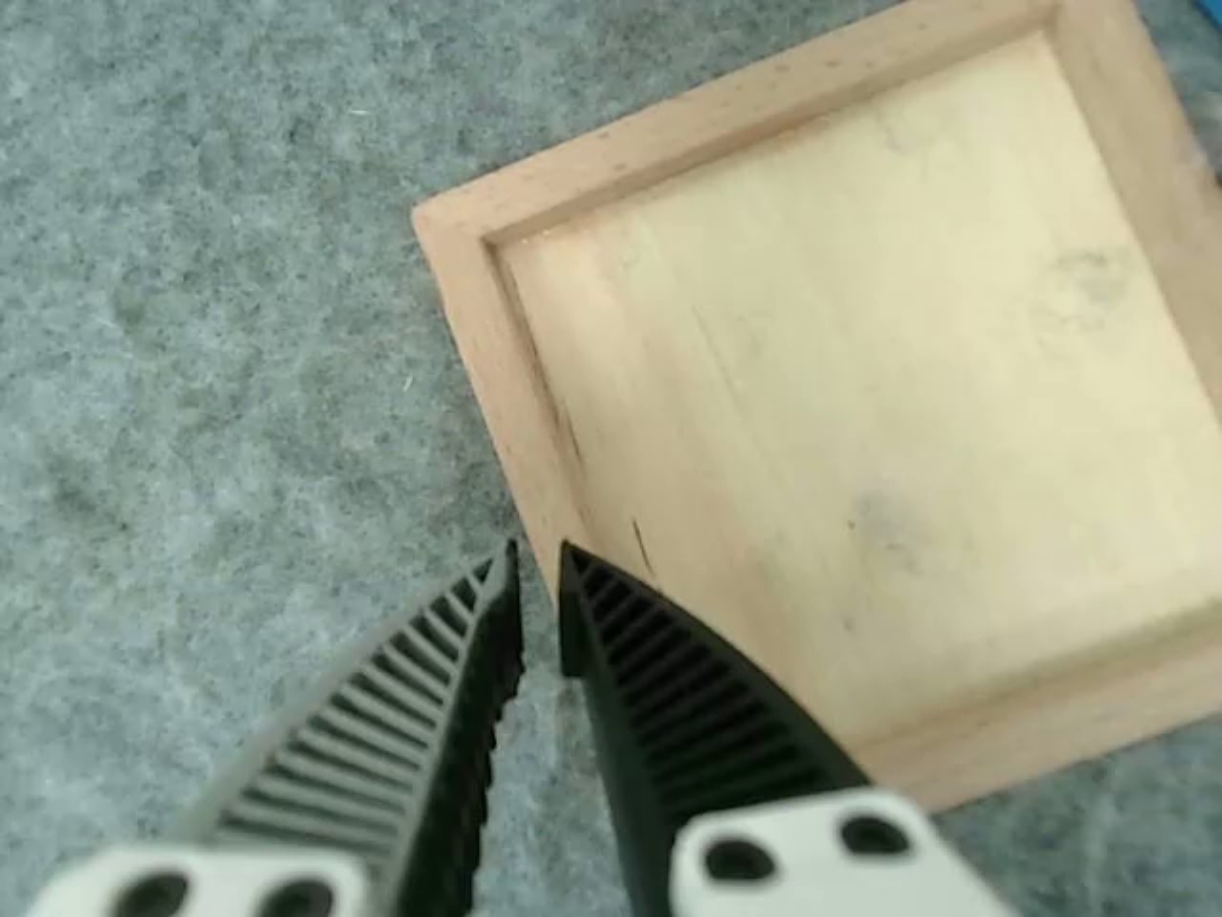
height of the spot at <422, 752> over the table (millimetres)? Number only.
64
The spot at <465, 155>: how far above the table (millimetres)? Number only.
0
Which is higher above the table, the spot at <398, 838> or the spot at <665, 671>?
spot at <398, 838>
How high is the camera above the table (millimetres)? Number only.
150
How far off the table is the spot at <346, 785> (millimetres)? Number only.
68
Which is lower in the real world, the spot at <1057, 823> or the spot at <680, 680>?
spot at <1057, 823>
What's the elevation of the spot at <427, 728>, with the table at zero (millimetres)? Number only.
60
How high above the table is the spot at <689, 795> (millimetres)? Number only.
65
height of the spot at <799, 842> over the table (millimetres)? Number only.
76
